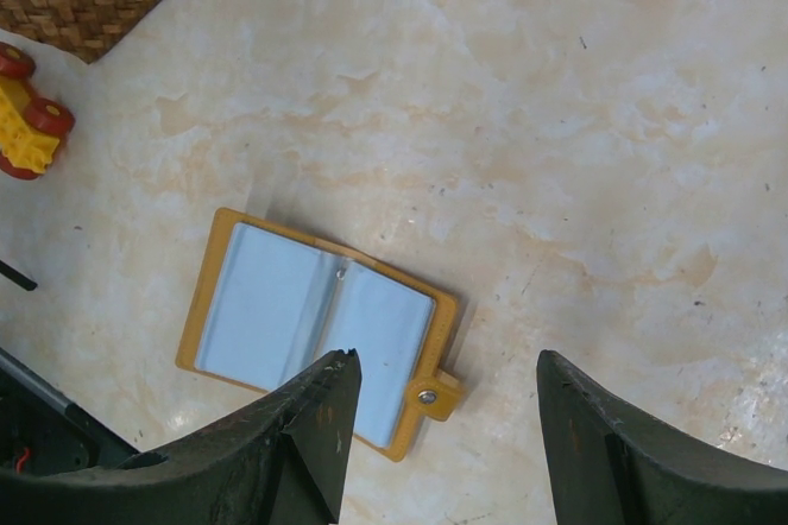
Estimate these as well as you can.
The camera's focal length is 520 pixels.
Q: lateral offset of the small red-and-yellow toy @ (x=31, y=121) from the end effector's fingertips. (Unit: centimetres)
About 31cm to the left, I think.
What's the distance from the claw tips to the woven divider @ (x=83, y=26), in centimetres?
The gap is 38cm.
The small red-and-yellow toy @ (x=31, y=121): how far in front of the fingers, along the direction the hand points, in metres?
Still 0.25m.
